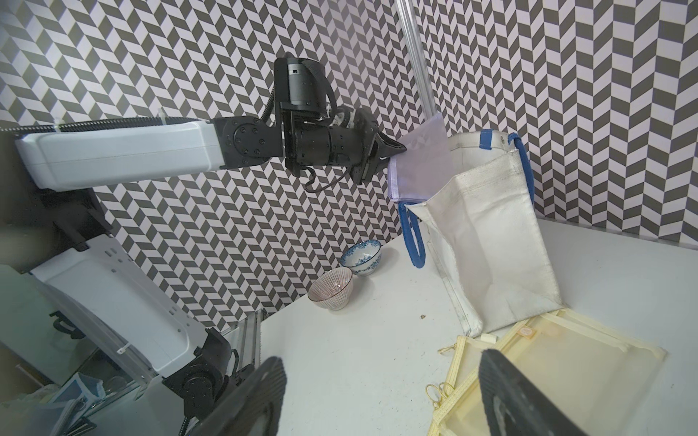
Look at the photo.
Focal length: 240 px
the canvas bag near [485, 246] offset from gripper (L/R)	15.9 cm to the right
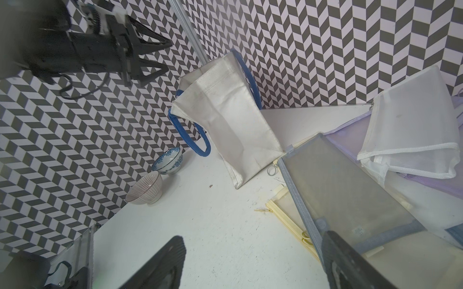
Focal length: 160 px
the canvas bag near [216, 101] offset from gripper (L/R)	5.7 cm to the left
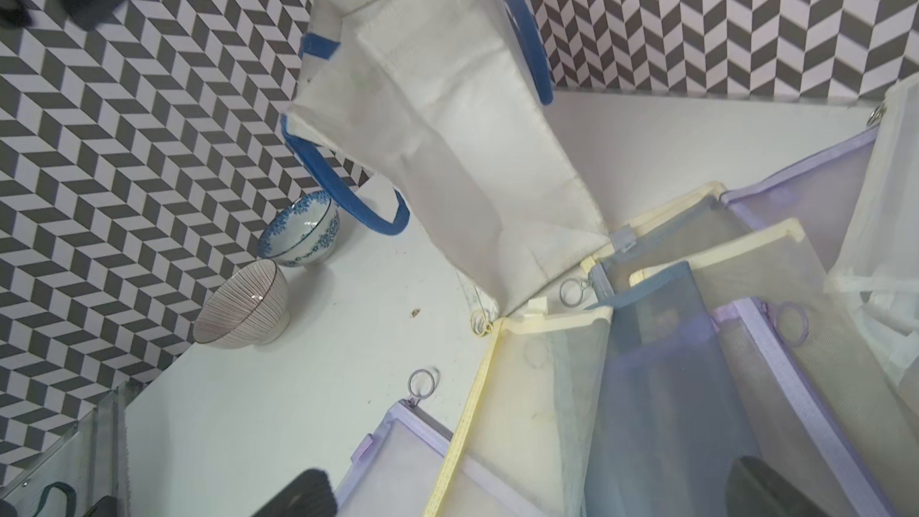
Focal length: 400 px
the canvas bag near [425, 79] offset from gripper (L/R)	5.4 cm to the left
